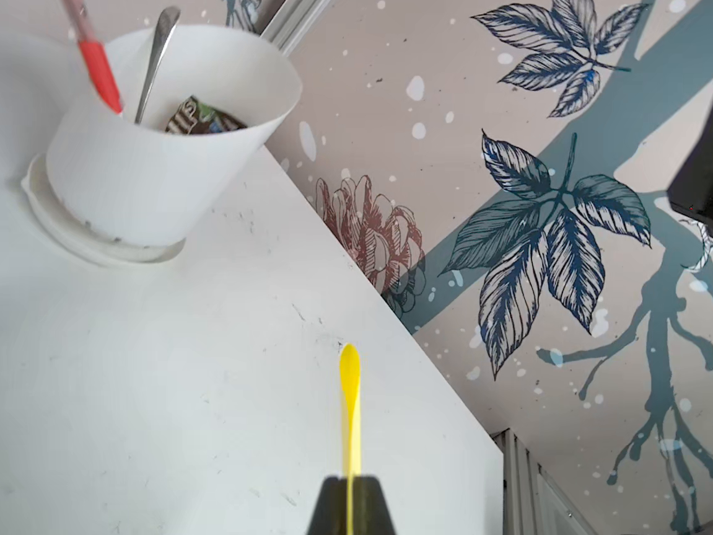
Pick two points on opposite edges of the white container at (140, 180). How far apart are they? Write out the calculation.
Physical size ≈ 18.1 cm
Opposite edges: (82, 222), (238, 30)
Size in pixels = √((238 − 82)² + (222 − 30)²) = 247 px
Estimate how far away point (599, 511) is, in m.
0.70
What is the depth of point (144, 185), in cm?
27.0
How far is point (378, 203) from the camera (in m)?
0.72
